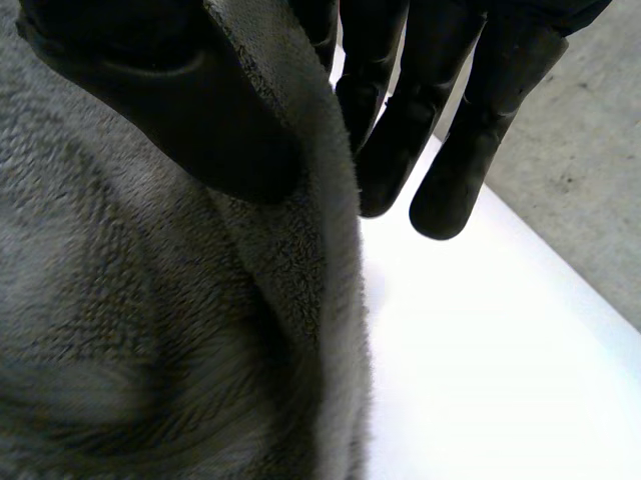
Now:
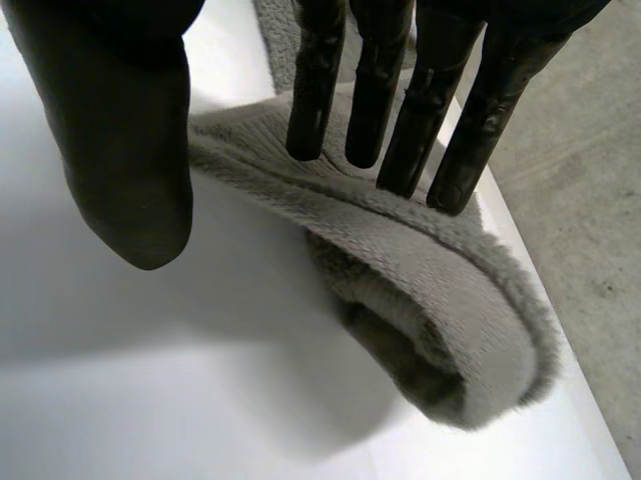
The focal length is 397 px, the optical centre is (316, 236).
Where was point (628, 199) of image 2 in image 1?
[550, 84]
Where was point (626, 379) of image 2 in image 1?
[620, 263]
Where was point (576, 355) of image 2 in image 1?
[566, 261]
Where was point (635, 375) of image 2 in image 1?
[627, 255]
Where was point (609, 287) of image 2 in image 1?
[569, 179]
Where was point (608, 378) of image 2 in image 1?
[604, 269]
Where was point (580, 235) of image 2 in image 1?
[520, 139]
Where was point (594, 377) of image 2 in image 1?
[590, 273]
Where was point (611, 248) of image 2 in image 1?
[555, 140]
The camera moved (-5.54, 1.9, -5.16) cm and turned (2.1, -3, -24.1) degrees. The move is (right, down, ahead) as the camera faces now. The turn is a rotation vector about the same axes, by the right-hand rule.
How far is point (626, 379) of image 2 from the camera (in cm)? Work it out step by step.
In image 1: (620, 263)
Lens distortion: small
Without the rotation = (620, 263) rotated by (-2.1, 3, 24.1) degrees = (614, 411)
Disparity in y = 411 − 379 = 32 px
Pixels from centre = 411 − 236 = 175 px
Depth = (focal length × move down − pixels from centre × move ahead) ÷ disparity = (397 × 1.9 − 175 × (-5.16)) ÷ 32 = (754.3 − (-903)) ÷ 32 = 1657.3 ÷ 32 = 51.8 cm
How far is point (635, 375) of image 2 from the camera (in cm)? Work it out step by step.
In image 1: (627, 255)
Lens distortion: small
Without the rotation = (627, 255) rotated by (-2.1, 3, 24.1) degrees = (624, 407)
Disparity in y = 407 − 375 = 32 px
Pixels from centre = 407 − 236 = 171 px
Depth = (focal length × move down − pixels from centre × move ahead) ÷ disparity = (397 × 1.9 − 171 × (-5.16)) ÷ 32 = (754.3 − (-882.36)) ÷ 32 = 1636.66 ÷ 32 = 51.1 cm
